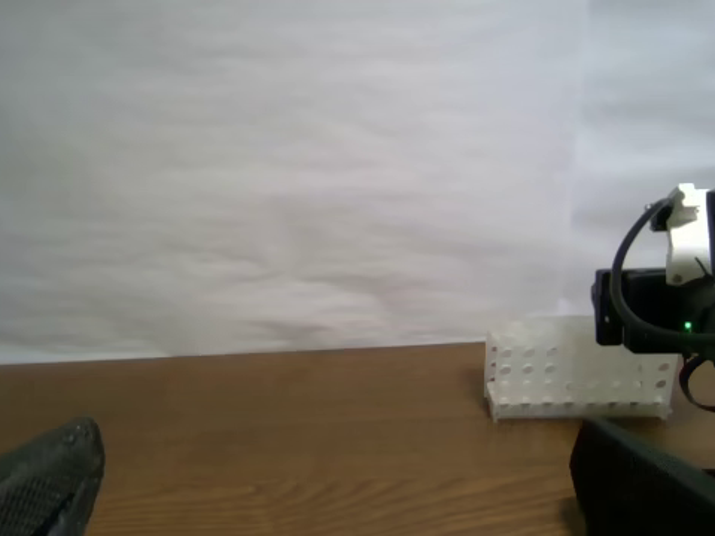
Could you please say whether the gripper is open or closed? The gripper is open, with its two fingers spread wide apart.
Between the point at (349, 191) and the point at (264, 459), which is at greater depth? the point at (349, 191)
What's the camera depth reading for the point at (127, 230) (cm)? 63.9 centimetres
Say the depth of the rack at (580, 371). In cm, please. 49.8 centimetres
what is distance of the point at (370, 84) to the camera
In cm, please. 59.1 centimetres
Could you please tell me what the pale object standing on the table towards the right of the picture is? It is a white, rack-like object with rows of round holes in it.
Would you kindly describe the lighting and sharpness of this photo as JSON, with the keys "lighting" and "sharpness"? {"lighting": "fairly even, with no harsh glare", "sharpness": "slightly soft"}
